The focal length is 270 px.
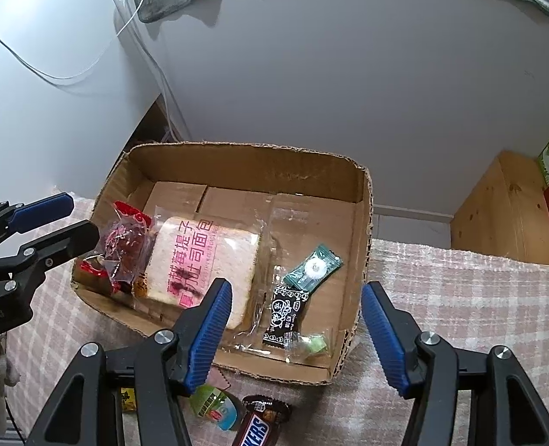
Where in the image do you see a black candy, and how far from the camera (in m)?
(285, 311), 0.205 m

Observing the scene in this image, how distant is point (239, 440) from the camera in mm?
162

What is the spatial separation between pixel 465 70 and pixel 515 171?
1.054ft

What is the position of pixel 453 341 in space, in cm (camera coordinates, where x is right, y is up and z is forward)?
(15.3, -10.5, 17.7)

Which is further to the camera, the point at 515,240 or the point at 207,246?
the point at 515,240

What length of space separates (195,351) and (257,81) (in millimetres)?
629

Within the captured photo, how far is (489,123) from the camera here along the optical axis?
1.510ft

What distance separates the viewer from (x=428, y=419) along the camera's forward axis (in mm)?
40

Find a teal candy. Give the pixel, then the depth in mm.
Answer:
(313,268), 220 mm

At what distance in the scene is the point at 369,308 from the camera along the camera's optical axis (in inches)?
3.96

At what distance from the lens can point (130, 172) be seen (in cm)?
27.3

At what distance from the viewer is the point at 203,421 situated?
187 millimetres

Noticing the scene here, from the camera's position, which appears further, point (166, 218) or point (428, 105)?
point (428, 105)

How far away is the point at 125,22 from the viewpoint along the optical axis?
42.8 cm

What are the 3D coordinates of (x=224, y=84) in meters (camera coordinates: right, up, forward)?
(-0.132, 0.348, 0.603)

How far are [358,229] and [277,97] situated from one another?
50.2 centimetres

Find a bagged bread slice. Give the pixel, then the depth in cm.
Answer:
(201, 263), 20.6 cm

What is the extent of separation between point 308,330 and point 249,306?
0.05 metres

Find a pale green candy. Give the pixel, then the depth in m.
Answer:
(316, 344), 0.190 m

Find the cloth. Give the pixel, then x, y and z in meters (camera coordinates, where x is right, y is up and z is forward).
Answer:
[466,290], at (0.174, -0.064, 0.193)

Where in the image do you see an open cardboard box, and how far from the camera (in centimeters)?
[249,169], 24.9 centimeters

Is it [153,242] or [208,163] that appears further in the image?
[208,163]

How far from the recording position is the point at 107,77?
0.46m
